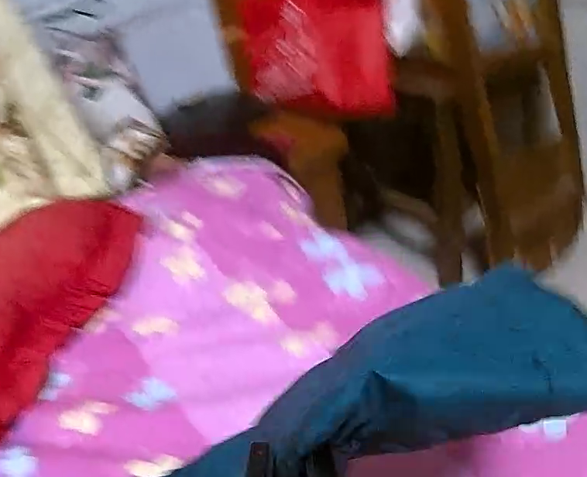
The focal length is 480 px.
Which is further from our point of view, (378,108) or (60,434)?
(378,108)

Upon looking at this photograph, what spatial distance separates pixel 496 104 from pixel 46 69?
0.828 m

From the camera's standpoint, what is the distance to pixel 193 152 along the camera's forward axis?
834 millimetres

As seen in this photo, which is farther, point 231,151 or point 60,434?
point 231,151

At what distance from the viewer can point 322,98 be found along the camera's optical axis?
2.666 feet

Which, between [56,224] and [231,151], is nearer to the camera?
[56,224]

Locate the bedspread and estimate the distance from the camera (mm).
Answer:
(273, 290), 426 mm

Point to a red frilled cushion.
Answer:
[2,344]

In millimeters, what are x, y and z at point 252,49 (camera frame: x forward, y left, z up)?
(1013, 88, 427)

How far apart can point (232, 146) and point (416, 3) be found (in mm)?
446

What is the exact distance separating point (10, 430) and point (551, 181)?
1.057 m

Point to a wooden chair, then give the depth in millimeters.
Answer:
(491,42), 783 millimeters

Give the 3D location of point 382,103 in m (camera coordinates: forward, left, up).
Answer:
(0.805, -0.153, 0.240)

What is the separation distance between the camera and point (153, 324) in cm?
42.6

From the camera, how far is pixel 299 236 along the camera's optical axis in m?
0.482

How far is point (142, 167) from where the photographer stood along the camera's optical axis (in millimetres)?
728

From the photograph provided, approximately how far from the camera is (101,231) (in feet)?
1.671

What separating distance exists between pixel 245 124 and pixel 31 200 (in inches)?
18.46

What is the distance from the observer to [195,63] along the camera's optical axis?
99.4cm

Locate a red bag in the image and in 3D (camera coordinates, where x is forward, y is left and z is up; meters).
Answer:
(319,34), at (0.803, -0.047, 0.369)

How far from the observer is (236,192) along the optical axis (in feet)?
1.830
